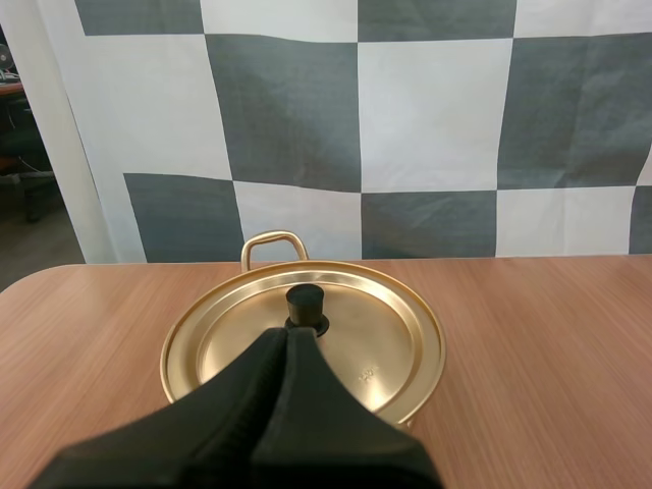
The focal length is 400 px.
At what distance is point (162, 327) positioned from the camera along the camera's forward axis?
0.37 metres

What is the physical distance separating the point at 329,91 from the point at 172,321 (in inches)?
11.22

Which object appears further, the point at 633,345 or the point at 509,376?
the point at 633,345

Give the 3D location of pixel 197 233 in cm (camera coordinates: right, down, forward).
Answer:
(-18.4, -1.3, 53.5)

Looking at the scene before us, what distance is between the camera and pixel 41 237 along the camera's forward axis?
2224 millimetres

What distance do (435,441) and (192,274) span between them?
0.31m

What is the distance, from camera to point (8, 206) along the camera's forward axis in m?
2.67

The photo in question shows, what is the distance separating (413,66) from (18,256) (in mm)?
2391

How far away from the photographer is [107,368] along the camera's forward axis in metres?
0.33

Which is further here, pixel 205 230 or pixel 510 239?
pixel 205 230

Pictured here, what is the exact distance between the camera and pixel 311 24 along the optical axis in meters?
0.41

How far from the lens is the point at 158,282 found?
43.7 centimetres

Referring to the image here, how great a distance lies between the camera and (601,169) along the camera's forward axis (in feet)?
1.45

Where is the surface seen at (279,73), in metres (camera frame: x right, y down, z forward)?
(-0.057, -0.181, 0.422)

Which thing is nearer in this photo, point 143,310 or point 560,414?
point 560,414

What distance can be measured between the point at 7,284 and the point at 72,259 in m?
0.28

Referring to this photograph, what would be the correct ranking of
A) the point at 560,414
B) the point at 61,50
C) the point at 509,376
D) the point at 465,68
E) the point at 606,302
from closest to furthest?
the point at 560,414 < the point at 509,376 < the point at 606,302 < the point at 465,68 < the point at 61,50

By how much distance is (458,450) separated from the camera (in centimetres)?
24.9

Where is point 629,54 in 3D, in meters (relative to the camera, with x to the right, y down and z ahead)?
(0.301, -0.193, 0.399)

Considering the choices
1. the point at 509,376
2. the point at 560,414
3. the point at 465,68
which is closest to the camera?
the point at 560,414

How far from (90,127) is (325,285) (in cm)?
39.3

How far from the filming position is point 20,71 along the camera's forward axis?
44.2 centimetres

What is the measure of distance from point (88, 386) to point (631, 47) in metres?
0.59
